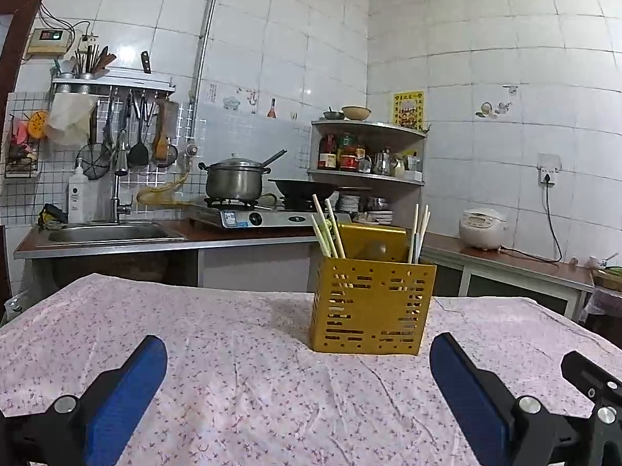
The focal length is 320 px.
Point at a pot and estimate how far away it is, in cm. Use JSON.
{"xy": [234, 178], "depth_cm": 128.9}
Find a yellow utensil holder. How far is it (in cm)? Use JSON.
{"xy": [369, 307], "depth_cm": 40.4}
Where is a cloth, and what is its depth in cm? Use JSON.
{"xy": [274, 464], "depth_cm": 21.3}
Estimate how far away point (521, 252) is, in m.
1.464
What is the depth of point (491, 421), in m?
0.062
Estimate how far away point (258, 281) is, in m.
1.305
